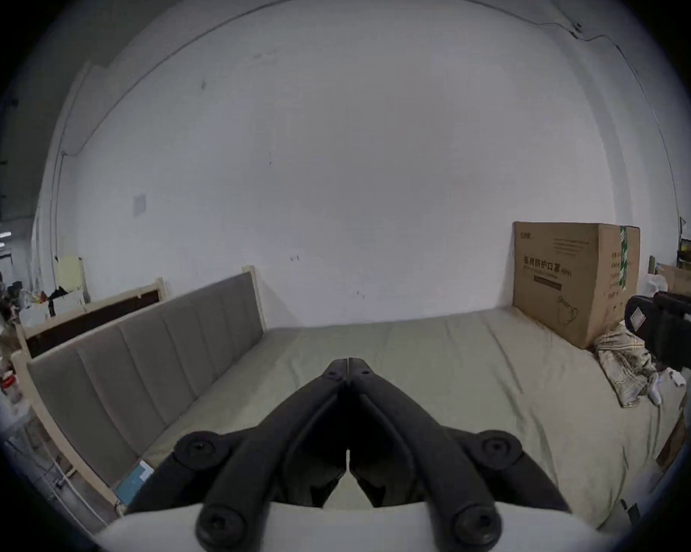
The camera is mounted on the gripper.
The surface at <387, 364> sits 0.74m from the camera.
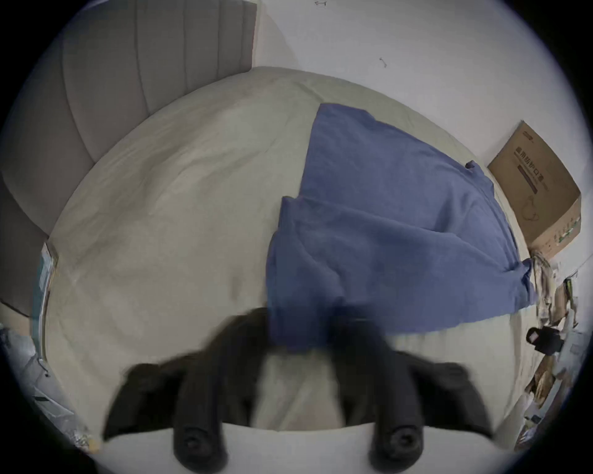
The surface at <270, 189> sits 0.16m from the camera.
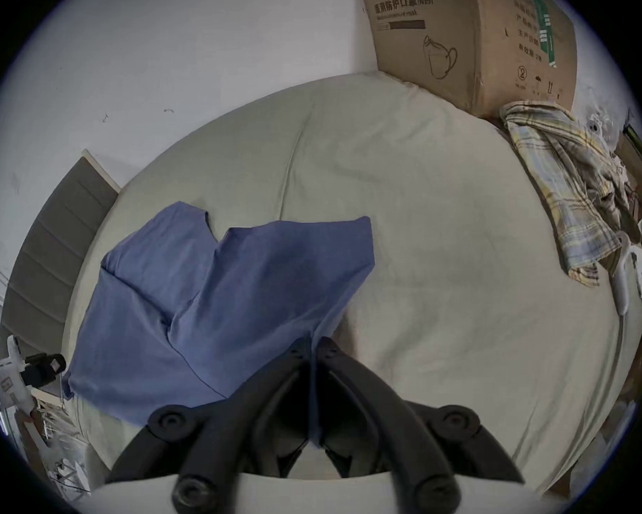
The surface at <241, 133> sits 0.42m from the camera.
